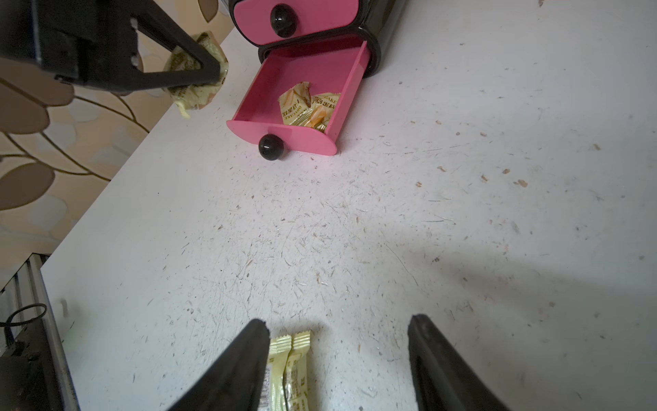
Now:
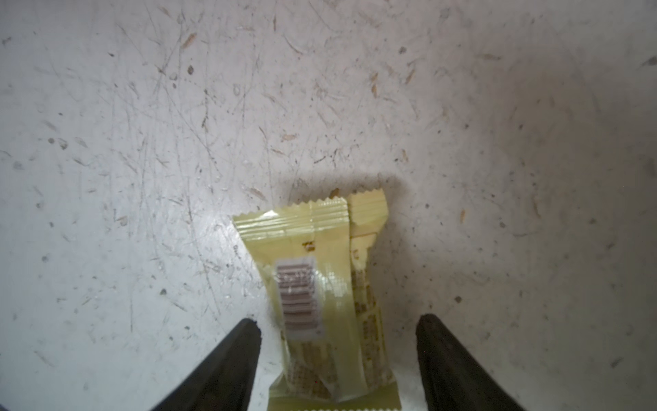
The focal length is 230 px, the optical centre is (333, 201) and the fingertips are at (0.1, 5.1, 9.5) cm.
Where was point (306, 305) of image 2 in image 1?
[265, 391]
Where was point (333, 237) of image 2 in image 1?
[282, 355]
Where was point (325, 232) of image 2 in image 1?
[280, 353]
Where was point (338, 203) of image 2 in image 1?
[288, 338]
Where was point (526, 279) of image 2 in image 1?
[398, 393]
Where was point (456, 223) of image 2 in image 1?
[357, 352]
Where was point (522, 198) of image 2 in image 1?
[388, 336]
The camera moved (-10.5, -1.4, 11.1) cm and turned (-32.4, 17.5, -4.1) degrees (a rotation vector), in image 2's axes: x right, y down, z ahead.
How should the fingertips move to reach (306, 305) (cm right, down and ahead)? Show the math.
Same point in image 1: (265, 391)
Lens distortion: small
Corrected for the turn = (265, 391) rotated by (32.4, -17.5, 4.1) degrees = (197, 234)
Disparity in x = 197 - 306 = -109 px
Pixels from centre = 197 - 333 = -136 px
Depth = (focal length · move right - pixels from centre · move ahead) / disparity = (230 · (-10.5) - (-136) · 11.1) / (-109) = (-2415 - (-1509.6)) / (-109) = -905.4 / (-109) = 8.3 cm
Right of the camera ≈ -1.0 cm
Down from the camera ≈ 3.5 cm
From the fingertips = (right, down, depth) - fingertips = (-1.0, 3.5, 8.3) - (0.1, 5.1, 9.5) = (-1.1, -1.6, -1.2) cm
If I closed now, would that point be between the fingertips? no
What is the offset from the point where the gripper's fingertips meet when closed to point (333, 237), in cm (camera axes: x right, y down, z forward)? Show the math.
Same point in image 1: (282, 355)
Lens distortion: small
Corrected for the turn = (282, 355) rotated by (32.4, -17.5, 4.1) degrees = (210, 208)
Disparity in x = 210 - 333 = -123 px
Pixels from centre = 210 - 333 = -123 px
Depth = (focal length · move right - pixels from centre · move ahead) / disparity = (230 · (-10.5) - (-123) · 11.1) / (-123) = (-2415 - (-1365.3)) / (-123) = -1049.7 / (-123) = 8.5 cm
Right of the camera = (x - centre x) · depth / focal length = (333 - 333) · 8.5 / 230 = 0.0 cm
Down from the camera = (y - centre y) · depth / focal length = (237 - 201) · 8.5 / 230 = 1.3 cm
From the fingertips = (right, down, depth) - fingertips = (0.0, 1.3, 8.5) - (0.1, 5.1, 9.5) = (-0.1, -3.8, -1.0) cm
If I closed now, would that point be between the fingertips? no
